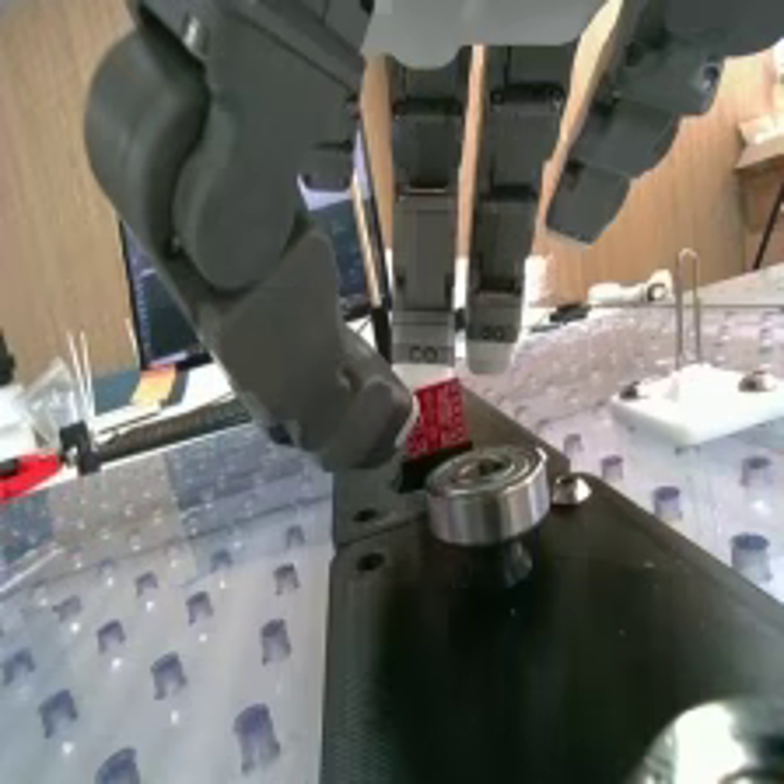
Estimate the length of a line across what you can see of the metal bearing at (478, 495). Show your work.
Actual span ≈ 2.2 cm
Opposite edges: (428, 495), (547, 495)
Span in pixels = 547 - 428 = 119 px
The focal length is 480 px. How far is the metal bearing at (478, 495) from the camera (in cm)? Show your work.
Depth = focal length · actual span / span in pixels = 480 · 2.2 / 119 = 8.9 cm
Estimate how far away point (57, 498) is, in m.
0.31
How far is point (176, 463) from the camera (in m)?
0.31
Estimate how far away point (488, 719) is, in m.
0.06
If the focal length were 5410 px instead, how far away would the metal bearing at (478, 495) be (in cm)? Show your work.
Depth = focal length · actual span / span in pixels = 5410 · 2.2 / 119 = 100.0 cm
